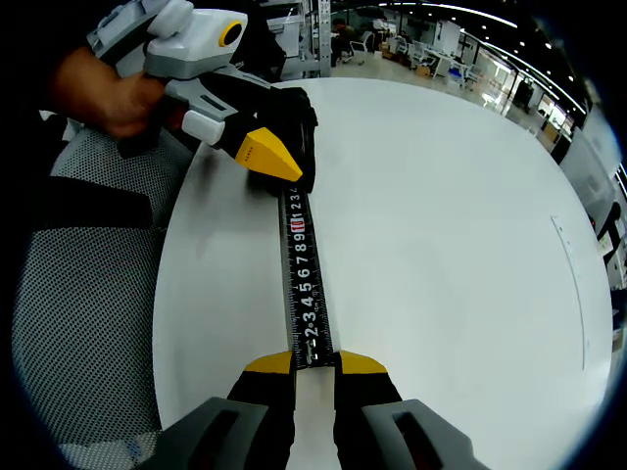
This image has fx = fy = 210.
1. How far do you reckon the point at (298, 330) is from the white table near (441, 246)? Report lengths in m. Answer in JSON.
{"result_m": 0.136}
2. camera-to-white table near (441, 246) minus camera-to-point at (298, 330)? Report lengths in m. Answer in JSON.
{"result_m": 0.043}
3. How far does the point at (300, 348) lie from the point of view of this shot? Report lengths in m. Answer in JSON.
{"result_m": 0.107}
